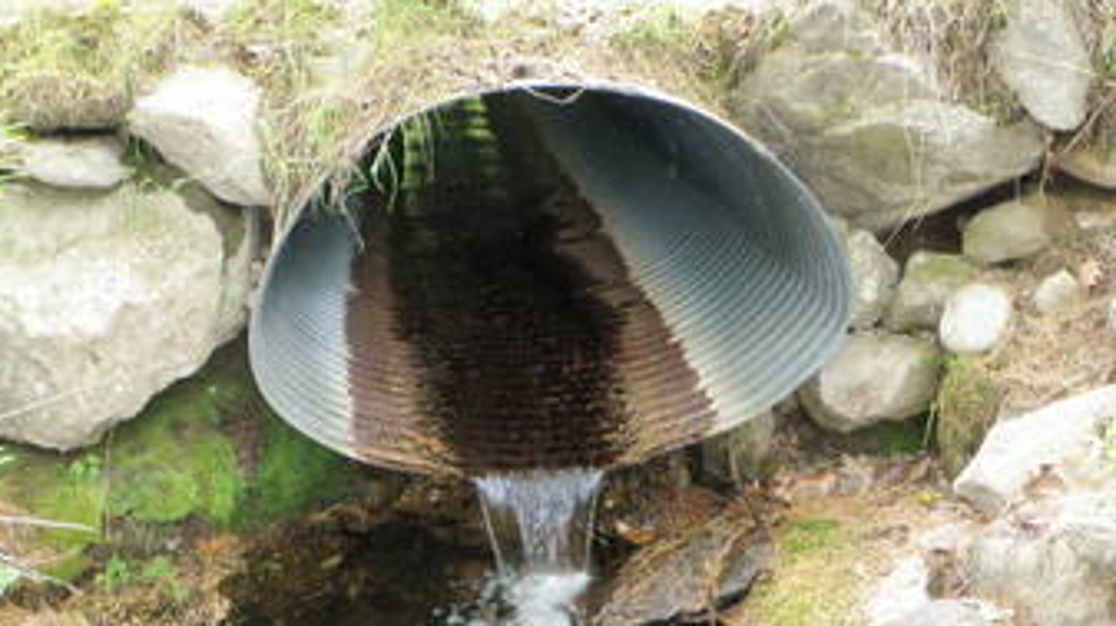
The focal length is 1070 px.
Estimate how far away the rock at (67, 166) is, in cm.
274.6
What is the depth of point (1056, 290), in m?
3.022
